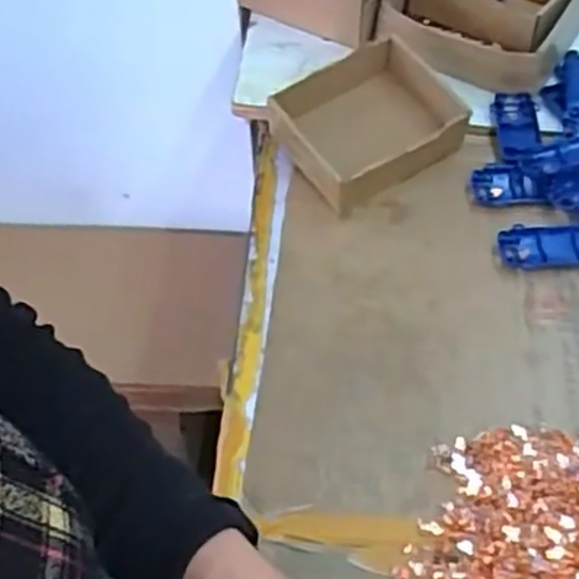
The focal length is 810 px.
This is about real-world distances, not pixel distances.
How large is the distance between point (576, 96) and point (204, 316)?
2.058 feet

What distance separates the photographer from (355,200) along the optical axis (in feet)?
2.619

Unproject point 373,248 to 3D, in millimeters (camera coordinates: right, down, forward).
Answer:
(82, -40, 781)

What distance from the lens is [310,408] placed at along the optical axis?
680 mm

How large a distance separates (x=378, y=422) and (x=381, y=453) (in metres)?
0.028

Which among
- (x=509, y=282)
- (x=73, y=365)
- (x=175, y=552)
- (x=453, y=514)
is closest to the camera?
(x=175, y=552)

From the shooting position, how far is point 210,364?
1.221 metres

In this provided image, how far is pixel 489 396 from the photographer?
26.44 inches

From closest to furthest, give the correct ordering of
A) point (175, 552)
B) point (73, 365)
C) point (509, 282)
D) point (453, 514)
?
point (175, 552) < point (73, 365) < point (453, 514) < point (509, 282)

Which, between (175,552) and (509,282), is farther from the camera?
(509,282)

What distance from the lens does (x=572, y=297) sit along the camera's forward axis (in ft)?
2.384

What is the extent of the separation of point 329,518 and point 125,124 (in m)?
0.709

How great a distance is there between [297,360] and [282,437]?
7.3 cm

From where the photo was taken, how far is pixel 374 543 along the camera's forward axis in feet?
1.972

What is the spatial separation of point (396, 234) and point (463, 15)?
286 millimetres

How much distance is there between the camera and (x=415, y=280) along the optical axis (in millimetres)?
752

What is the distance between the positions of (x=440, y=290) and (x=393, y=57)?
0.859 ft

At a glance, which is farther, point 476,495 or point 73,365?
point 476,495

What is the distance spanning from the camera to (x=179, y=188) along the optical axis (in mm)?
1222

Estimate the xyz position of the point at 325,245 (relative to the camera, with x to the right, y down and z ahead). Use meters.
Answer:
(0.036, -0.043, 0.780)

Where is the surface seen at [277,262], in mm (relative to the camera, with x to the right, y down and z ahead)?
(-10, -26, 772)

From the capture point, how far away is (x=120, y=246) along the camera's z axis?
50.25 inches

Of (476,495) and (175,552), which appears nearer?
(175,552)
